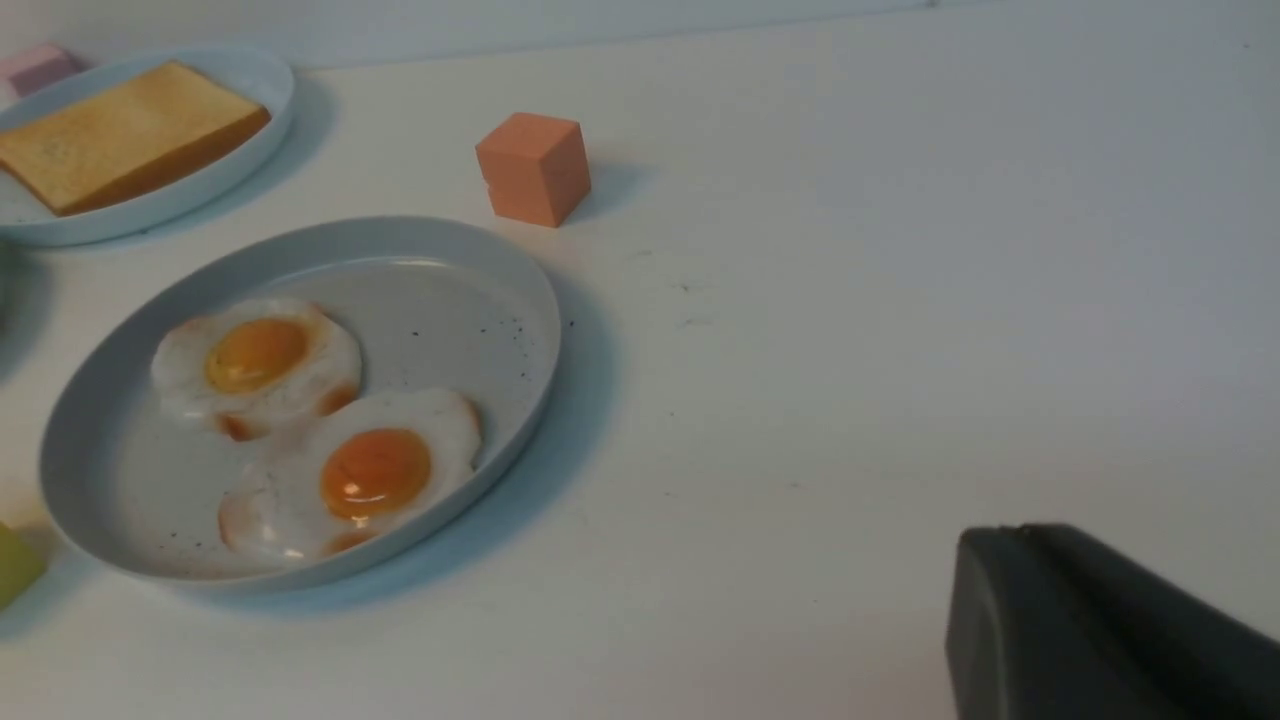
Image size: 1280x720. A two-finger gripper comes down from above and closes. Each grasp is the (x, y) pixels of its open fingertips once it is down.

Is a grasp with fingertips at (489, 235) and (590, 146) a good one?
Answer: Yes

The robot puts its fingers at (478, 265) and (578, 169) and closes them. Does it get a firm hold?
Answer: No

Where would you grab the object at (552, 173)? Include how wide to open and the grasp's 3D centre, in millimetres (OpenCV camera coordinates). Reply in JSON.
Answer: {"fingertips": [[457, 224], [615, 152]], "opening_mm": 85, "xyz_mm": [-56, -88, 424]}

